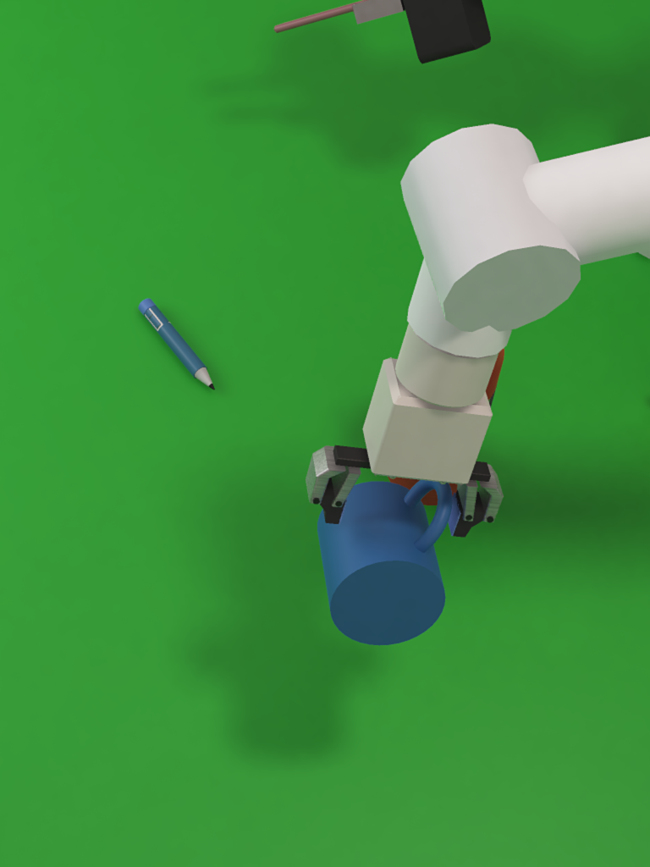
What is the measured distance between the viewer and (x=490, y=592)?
140.5 cm

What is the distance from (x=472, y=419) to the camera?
1.051 m

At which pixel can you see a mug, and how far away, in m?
[385, 561], 1.095 m

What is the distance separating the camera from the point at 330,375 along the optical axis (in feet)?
4.942

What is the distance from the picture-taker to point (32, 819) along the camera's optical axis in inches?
50.51

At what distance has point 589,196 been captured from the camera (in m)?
0.954

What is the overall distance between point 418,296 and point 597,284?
0.599 meters

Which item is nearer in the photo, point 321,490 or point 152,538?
point 321,490

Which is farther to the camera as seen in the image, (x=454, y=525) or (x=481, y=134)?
(x=454, y=525)

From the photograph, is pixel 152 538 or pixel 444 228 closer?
pixel 444 228

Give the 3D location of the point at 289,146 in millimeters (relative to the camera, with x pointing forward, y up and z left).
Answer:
(1640, 280, 35)

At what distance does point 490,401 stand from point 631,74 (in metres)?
0.545

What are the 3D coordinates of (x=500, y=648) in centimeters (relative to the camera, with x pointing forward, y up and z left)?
(137.9, -17.6, -14.4)

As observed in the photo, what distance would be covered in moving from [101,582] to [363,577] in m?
0.356

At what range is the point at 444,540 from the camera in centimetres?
142.7

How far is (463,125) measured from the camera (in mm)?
1668

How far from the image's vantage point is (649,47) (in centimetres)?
173.7

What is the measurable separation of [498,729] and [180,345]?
1.447 feet
